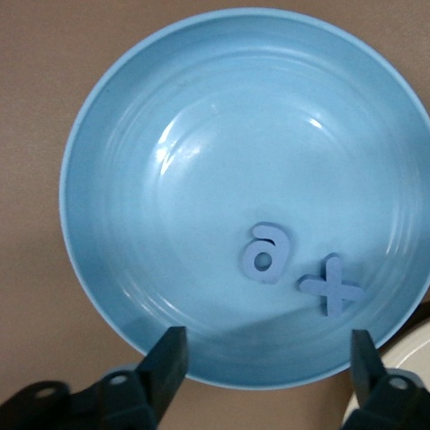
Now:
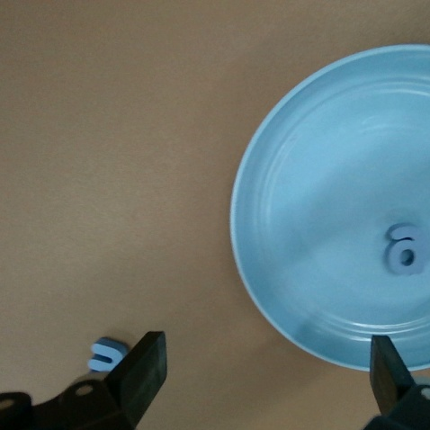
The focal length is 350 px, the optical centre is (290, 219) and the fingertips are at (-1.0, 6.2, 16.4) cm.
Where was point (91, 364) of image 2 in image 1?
out of view
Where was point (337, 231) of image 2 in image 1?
[199, 207]
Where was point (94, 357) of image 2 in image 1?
out of view
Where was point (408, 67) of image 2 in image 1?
[322, 51]
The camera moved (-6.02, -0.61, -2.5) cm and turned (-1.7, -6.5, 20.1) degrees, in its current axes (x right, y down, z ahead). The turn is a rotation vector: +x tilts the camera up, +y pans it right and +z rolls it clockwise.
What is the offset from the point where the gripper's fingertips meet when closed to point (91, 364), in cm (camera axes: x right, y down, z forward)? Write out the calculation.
Same point in image 1: out of view, so can't triangulate
Depth by eye ≈ 25.1 cm
Right of the camera ≈ -14.5 cm
Down from the camera ≈ 10.5 cm
Offset = (right, down, depth) - fingertips = (-14.5, 10.5, 25.1) - (-1.0, 6.2, 16.4) = (-13.5, 4.3, 8.7) cm
Between the fingers? no
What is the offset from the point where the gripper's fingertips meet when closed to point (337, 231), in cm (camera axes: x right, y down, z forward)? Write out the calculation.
Same point in image 1: (199, 207)
Lens distortion: small
Without the rotation = (199, 207) rotated by (1.7, 6.5, -20.1) degrees = (239, 222)
Shift in x = 239 - 337 = -98 px
Pixels from centre = 239 - 290 = -51 px
Depth = (focal length * move right - pixels from centre * move ahead) / shift = (350 * (-6.02) - (-51) * (-2.5)) / (-98) = (-2107 - 127.5) / (-98) = -2234.5 / (-98) = 22.8 cm
Right of the camera = (x - centre x) * depth / focal length = (337 - 290) * 22.8 / 350 = 3.1 cm
Down from the camera = (y - centre y) * depth / focal length = (231 - 219) * 22.8 / 350 = 0.8 cm
Offset = (right, down, depth) - fingertips = (3.1, 0.8, 22.8) - (-1.0, 6.2, 16.4) = (4.1, -5.4, 6.4) cm
Between the fingers? no
